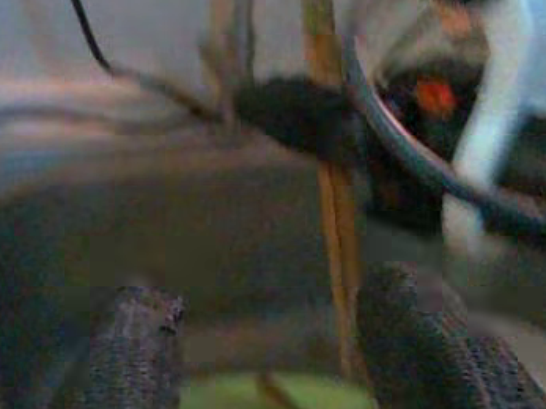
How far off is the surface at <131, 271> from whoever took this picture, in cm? 48.6cm
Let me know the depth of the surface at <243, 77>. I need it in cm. 53.3cm
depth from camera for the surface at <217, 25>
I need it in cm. 55.4cm
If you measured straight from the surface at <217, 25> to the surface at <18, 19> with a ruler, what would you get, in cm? 16.5cm
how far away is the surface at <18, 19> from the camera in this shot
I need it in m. 0.482m
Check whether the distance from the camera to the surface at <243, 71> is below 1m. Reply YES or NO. YES
